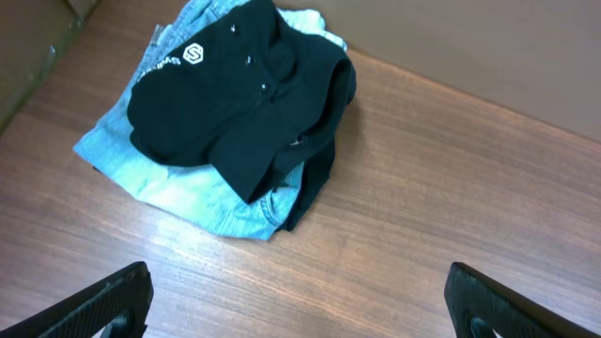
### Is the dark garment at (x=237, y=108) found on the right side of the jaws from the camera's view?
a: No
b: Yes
a

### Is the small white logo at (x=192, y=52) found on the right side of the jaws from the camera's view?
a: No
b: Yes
a

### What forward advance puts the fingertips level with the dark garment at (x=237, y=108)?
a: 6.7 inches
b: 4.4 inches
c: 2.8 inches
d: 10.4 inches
d

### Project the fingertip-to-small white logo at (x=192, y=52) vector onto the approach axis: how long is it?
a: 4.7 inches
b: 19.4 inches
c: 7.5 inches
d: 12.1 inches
d

